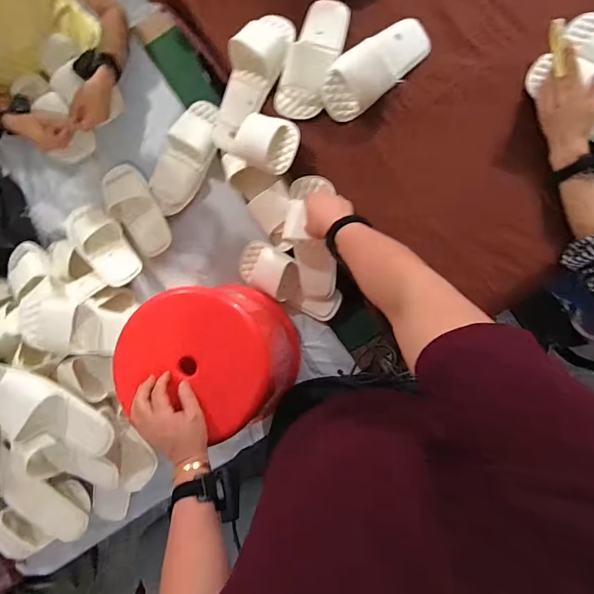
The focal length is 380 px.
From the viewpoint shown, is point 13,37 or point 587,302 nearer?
point 13,37

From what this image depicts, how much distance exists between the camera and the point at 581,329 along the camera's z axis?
0.959 m

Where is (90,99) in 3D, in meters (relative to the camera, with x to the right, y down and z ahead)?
(-0.437, -0.416, 0.795)

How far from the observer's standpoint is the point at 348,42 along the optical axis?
73.9 centimetres

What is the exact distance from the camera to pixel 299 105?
2.424 ft

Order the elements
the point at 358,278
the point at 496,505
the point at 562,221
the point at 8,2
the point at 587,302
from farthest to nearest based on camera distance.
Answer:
1. the point at 587,302
2. the point at 8,2
3. the point at 562,221
4. the point at 358,278
5. the point at 496,505

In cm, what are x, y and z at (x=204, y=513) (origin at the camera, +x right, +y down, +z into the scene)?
(-11.8, 27.8, 48.3)

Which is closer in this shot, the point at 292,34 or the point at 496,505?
the point at 496,505

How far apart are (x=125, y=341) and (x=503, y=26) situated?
89.9 cm

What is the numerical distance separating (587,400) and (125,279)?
30.59 inches

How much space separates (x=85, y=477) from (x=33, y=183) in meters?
0.651

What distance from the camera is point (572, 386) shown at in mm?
254

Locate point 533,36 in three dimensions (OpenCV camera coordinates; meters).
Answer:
(0.438, -0.482, 0.697)

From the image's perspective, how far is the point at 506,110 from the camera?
717 mm

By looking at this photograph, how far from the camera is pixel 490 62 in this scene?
2.390 feet

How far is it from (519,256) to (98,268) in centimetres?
82.3

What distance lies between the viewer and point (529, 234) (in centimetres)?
68.3

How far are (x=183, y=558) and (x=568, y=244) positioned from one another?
30.34 inches

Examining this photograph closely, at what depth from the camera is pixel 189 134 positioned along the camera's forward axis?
813 mm

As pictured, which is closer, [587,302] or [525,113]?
[525,113]

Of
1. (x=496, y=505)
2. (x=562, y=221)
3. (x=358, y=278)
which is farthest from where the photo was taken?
(x=562, y=221)

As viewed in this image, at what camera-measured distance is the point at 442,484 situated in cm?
30.9

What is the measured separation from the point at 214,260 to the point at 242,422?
0.401 meters
